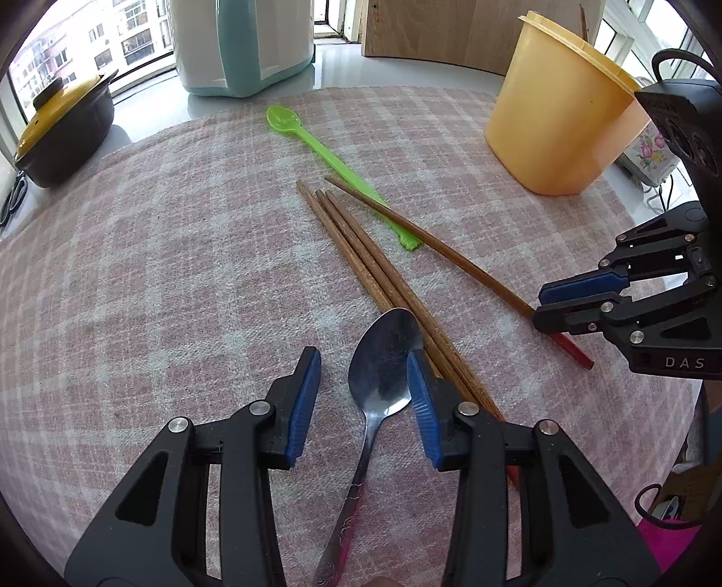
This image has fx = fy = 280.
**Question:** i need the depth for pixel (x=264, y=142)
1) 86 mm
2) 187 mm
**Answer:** 2

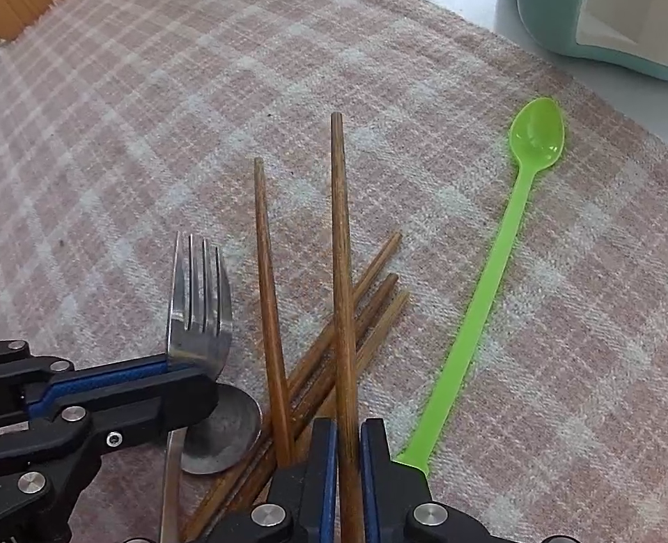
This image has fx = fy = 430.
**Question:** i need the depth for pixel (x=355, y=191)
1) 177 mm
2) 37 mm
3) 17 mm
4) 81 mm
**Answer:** 1

